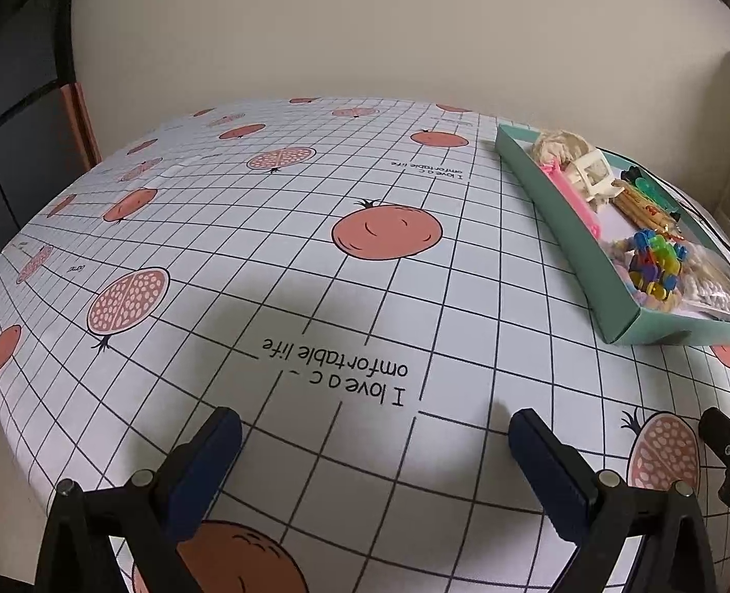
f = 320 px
Prompt: What's the distance to the spot at pixel (311, 151) from the camera position?
Response: about 30.9 cm

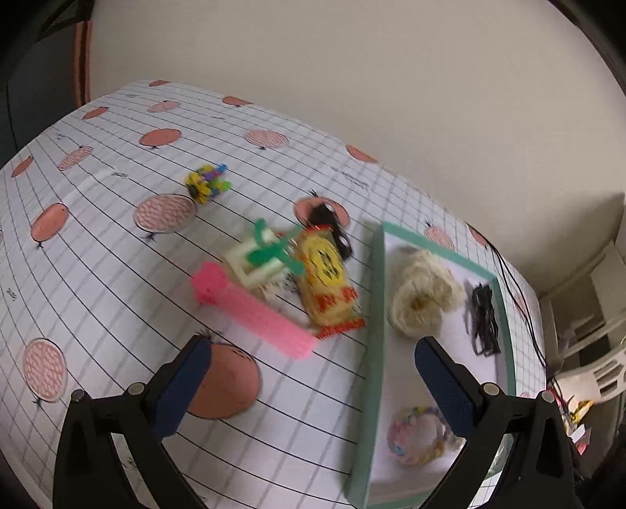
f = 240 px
Prompt: What's the distance to the spot at pixel (252, 432) from the camera position?
Response: about 14.4 cm

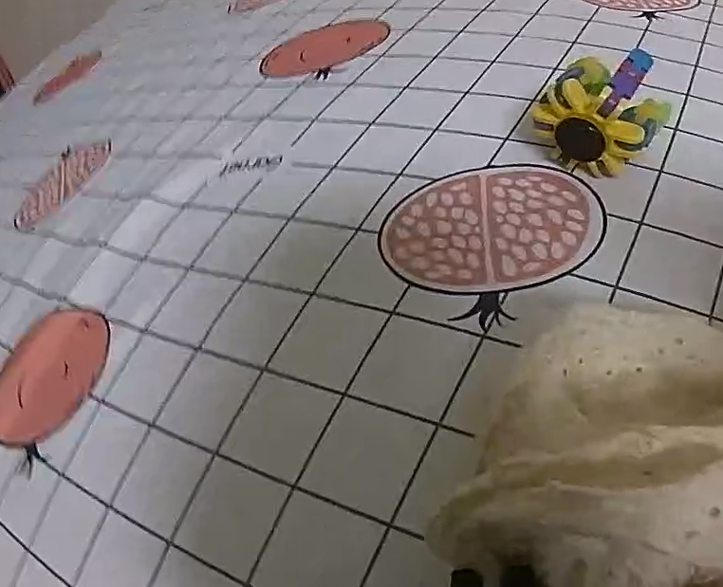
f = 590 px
Prompt: What's the distance to the spot at pixel (415, 210) from the camera position?
Response: about 19.8 cm

